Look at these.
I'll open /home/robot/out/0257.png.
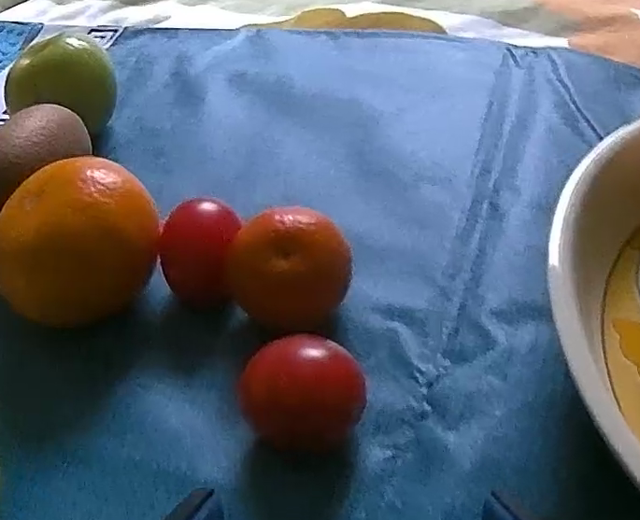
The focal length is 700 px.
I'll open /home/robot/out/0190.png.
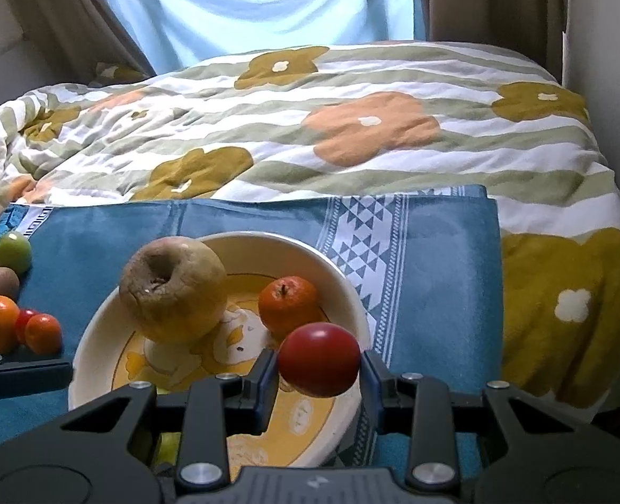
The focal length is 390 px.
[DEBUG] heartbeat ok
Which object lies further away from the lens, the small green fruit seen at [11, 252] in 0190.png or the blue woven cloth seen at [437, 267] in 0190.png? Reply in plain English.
The small green fruit, it's more distant.

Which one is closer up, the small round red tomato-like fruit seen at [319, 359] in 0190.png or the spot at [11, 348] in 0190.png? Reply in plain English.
The small round red tomato-like fruit seen at [319, 359] in 0190.png, by the look of it.

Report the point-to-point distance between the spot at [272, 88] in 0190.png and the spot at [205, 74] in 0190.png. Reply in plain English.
roughly 35.0 centimeters

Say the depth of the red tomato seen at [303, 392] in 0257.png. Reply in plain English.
It's roughly 17.5 centimeters from the lens.

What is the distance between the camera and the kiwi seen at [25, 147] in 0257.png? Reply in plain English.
24.5 centimeters.

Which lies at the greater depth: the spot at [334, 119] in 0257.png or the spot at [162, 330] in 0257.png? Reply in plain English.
The spot at [334, 119] in 0257.png is the farther one.

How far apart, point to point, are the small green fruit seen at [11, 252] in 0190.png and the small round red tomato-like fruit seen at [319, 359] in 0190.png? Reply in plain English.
About 41.4 centimeters.

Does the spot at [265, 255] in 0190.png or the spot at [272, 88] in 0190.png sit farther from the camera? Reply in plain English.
The spot at [272, 88] in 0190.png is deeper.

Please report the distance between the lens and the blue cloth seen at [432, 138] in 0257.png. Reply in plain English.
Roughly 28.2 centimeters from the viewpoint.

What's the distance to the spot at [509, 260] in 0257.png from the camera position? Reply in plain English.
The spot at [509, 260] in 0257.png sits about 22.6 centimeters away.

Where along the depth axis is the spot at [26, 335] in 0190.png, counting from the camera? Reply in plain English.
27.5 centimeters.

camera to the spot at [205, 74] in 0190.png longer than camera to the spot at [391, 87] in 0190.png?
yes

